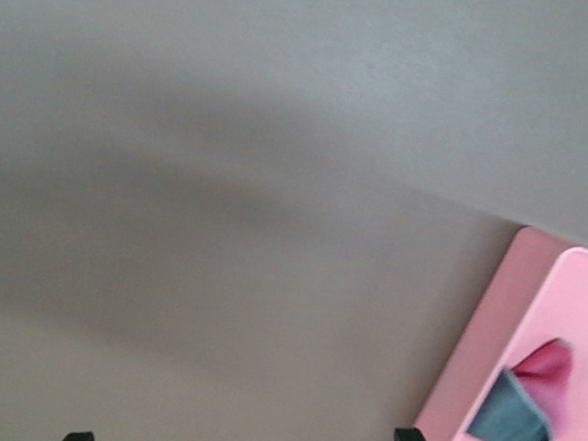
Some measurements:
pixel (186, 96) or pixel (128, 410) farther away ... pixel (128, 410)
pixel (383, 436) z-depth (inches) ... 23.1
pixel (152, 346) to pixel (383, 436) dist (inches) ... 11.4
pixel (152, 346) depth value (inches) ... 22.0
